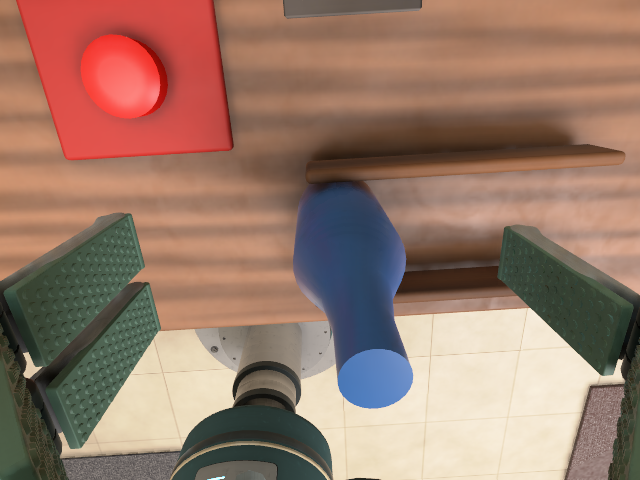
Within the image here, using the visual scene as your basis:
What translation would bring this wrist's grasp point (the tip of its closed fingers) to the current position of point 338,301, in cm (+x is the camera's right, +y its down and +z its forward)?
(0.6, 1.5, -1.7)

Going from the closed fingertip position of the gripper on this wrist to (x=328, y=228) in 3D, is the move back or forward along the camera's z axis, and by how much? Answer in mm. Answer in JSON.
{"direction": "forward", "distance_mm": 19}

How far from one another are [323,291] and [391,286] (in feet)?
0.11

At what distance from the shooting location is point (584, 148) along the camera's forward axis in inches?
10.70

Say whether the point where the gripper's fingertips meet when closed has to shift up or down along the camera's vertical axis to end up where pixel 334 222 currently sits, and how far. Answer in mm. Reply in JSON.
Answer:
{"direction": "up", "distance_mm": 20}

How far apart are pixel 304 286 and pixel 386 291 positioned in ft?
0.17

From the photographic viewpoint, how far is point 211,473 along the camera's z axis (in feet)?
1.84

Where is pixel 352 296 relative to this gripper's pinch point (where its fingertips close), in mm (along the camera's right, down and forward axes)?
(12, 13, -20)

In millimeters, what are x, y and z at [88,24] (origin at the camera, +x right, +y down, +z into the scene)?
(-157, -146, 254)

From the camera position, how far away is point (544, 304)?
145mm

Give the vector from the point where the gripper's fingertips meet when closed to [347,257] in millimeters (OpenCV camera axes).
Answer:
(11, -3, 2)

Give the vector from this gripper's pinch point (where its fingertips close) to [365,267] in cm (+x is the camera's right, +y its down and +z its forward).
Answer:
(1.9, 0.2, -0.3)

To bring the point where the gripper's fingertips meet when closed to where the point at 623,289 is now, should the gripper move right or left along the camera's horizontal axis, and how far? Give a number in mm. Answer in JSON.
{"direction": "right", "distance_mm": 93}

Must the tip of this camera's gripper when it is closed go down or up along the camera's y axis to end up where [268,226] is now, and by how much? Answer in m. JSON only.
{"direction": "up", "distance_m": 0.022}

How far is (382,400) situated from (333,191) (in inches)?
5.53

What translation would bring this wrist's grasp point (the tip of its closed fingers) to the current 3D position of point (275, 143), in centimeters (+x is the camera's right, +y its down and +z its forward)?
(-3.7, -8.6, 11.8)

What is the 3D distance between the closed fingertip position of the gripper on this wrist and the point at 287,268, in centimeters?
16.2

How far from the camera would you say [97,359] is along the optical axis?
135mm

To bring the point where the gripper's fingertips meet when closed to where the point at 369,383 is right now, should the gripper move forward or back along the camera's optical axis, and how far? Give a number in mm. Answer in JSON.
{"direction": "back", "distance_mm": 46}

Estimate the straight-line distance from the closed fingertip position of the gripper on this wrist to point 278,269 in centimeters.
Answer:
16.4
